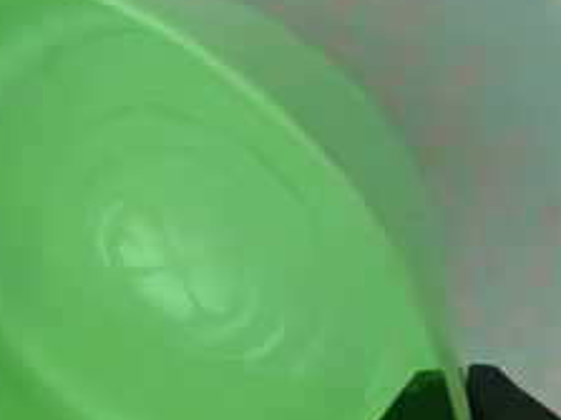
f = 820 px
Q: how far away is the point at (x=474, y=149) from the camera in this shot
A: Roughly 15.2cm.
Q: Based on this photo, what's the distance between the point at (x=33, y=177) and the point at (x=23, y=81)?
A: Roughly 1.7cm.
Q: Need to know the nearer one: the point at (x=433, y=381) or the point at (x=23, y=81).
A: The point at (x=433, y=381).
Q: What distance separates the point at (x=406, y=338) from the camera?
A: Roughly 13.4cm.
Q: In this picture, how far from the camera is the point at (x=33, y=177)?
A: Roughly 15.0cm.
